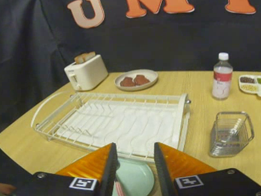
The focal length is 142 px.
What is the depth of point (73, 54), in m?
0.942
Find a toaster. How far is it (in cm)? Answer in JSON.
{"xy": [85, 72], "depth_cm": 63.7}
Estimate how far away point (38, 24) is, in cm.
82.3
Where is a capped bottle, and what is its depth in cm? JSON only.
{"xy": [222, 77], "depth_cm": 36.5}
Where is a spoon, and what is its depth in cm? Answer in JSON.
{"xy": [121, 193], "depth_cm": 22.8}
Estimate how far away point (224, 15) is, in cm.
44.5
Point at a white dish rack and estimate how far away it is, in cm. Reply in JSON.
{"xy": [115, 121], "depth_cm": 44.9}
